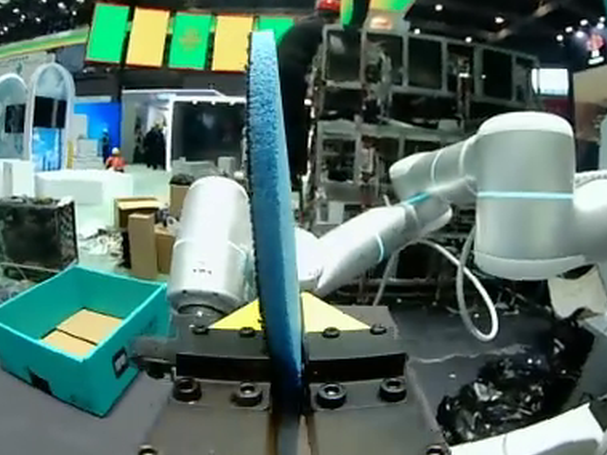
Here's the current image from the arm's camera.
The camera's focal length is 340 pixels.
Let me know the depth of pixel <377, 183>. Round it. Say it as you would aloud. two hundred thirty-five centimetres
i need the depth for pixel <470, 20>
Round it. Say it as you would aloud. five hundred fifty-two centimetres
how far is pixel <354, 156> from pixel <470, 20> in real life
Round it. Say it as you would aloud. five hundred eighty-three centimetres
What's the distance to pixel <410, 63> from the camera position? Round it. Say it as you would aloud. two hundred thirteen centimetres
